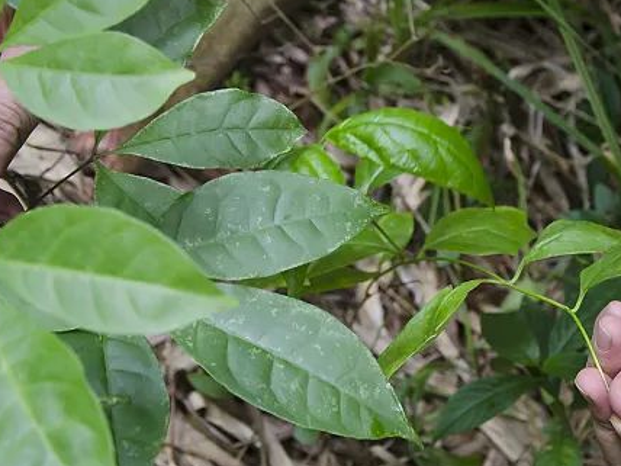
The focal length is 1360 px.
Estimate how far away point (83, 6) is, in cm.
48.1
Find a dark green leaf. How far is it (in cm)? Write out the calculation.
Position in the image: (296, 366)
Edges: (202, 321), (412, 431)
Apparent size = sqrt((412 - 202)^2 + (431 - 321)^2) = 237 px
Physical size ≈ 9.6 cm
Distance = focal length * physical size / apparent size = 1360 * 9.6 / 237 = 55.1 cm
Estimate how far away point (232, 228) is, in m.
0.551
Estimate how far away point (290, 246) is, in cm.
54.5
